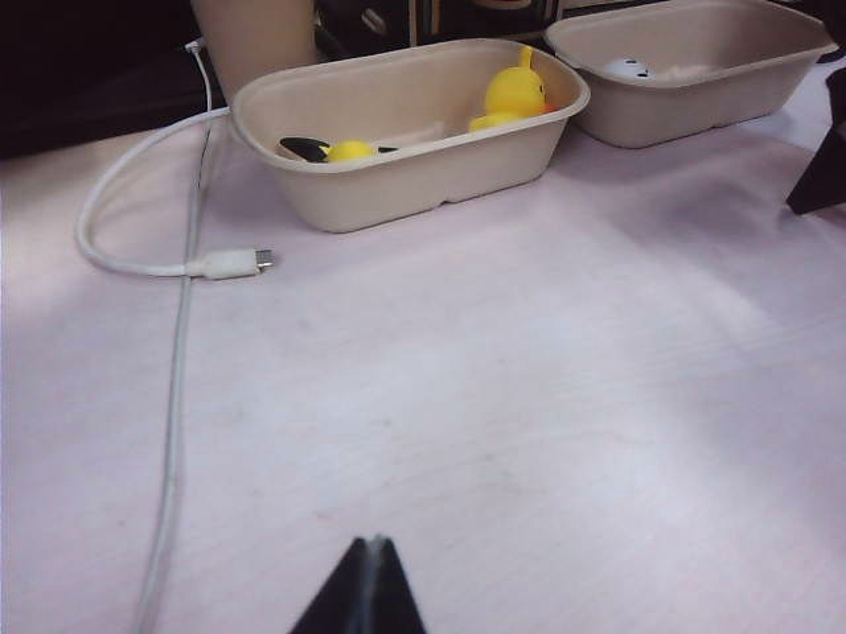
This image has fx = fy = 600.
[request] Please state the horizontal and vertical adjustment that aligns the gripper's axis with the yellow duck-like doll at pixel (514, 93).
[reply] Right 0.051 m; up 0.027 m
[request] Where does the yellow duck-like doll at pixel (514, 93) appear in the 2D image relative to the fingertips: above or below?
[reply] Above
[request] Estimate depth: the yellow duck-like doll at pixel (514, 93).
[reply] 0.333 m
